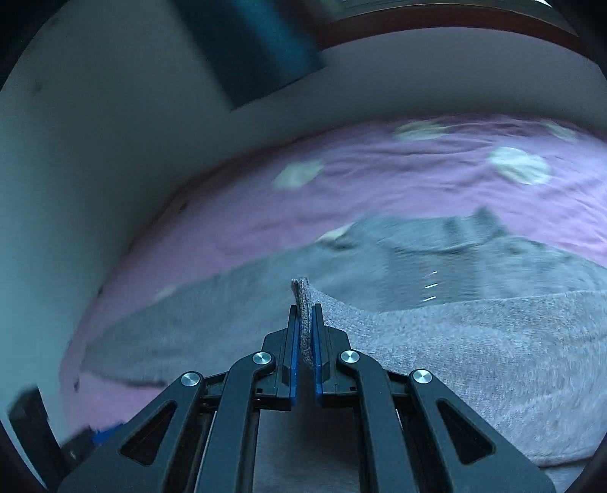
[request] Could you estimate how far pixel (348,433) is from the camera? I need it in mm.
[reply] About 125 mm.
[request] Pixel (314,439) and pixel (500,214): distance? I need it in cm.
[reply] About 29.0 cm.
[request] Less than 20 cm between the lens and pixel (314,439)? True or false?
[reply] True.
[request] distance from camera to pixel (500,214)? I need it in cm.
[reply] About 19.4 cm.
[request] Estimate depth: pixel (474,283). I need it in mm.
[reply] About 161 mm.
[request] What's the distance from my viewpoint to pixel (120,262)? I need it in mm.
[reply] About 614 mm.
